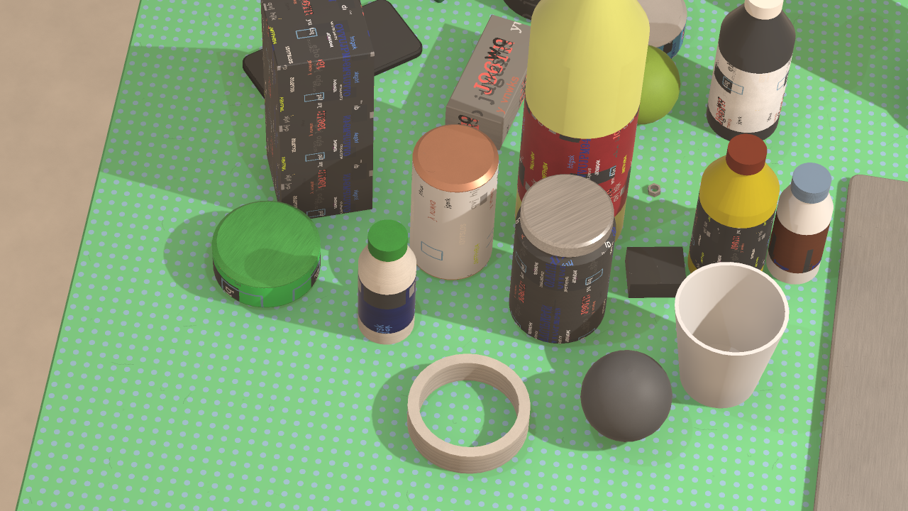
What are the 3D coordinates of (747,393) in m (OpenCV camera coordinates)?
(0.225, 0.106, 2.035)

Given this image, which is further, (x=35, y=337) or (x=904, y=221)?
(x=35, y=337)

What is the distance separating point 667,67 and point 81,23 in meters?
1.381

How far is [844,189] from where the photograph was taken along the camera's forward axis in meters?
2.174

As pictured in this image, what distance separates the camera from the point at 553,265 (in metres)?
1.987

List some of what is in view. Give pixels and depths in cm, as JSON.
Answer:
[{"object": "box", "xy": [492, 80], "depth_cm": 218.4}, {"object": "bottle", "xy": [735, 207], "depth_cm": 202.4}]

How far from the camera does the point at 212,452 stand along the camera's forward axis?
78.94 inches

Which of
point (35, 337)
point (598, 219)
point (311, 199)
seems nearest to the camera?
point (598, 219)

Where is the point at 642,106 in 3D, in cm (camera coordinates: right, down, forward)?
(15.4, -12.1, 216.7)

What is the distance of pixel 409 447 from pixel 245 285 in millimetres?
183

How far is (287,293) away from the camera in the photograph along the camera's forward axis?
2.072 meters

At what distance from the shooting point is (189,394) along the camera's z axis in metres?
2.036

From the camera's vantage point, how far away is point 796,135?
2207 mm

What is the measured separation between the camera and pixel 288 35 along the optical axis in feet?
6.555

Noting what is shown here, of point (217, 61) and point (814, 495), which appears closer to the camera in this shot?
point (814, 495)

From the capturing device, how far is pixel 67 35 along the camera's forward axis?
132.71 inches

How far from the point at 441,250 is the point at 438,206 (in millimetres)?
55

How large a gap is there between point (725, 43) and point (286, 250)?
38.8 cm
